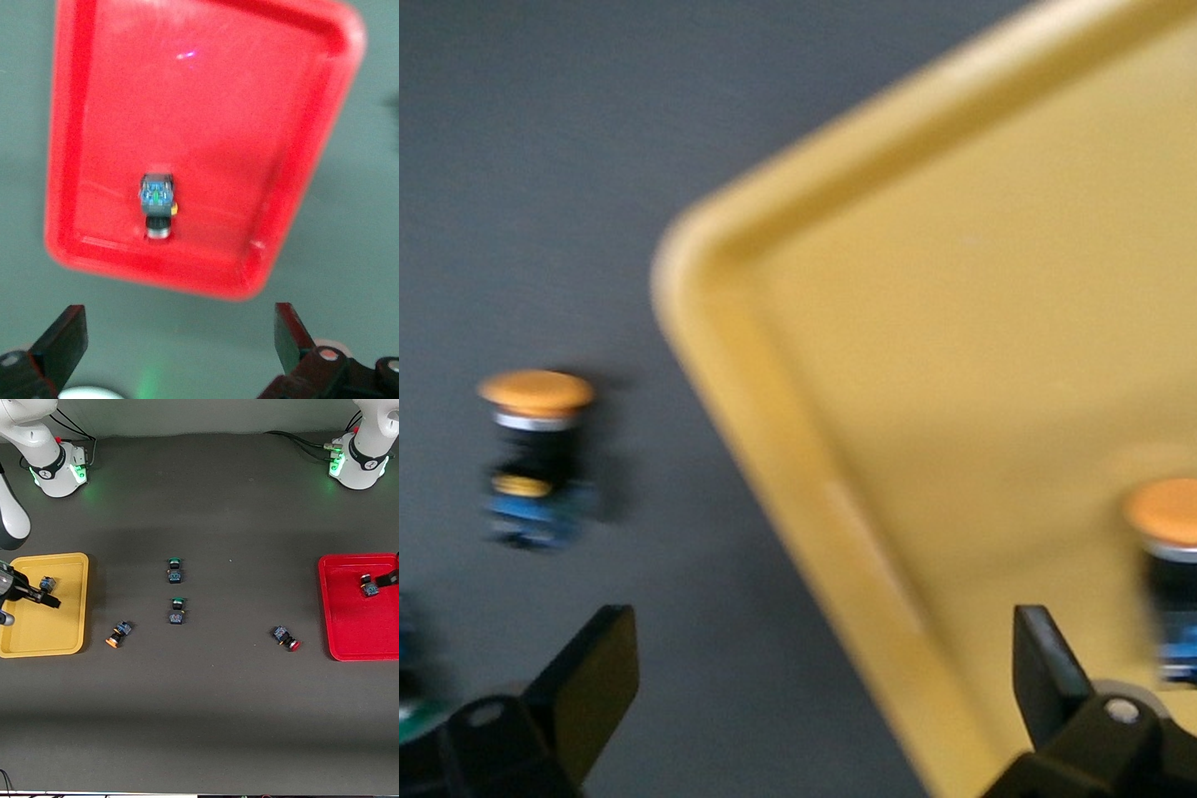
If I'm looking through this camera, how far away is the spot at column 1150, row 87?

21.9 centimeters

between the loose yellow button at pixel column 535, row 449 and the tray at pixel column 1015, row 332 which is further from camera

the loose yellow button

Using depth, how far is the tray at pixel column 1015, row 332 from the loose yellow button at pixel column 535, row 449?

21.2 centimeters

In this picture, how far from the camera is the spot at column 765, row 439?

26.2 centimeters

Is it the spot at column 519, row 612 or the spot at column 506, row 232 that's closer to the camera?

the spot at column 506, row 232

